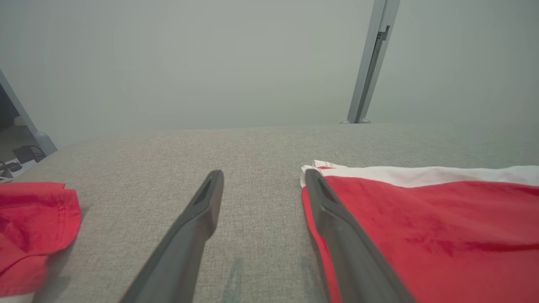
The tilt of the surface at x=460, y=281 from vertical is 88°.
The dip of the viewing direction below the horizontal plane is 31°.
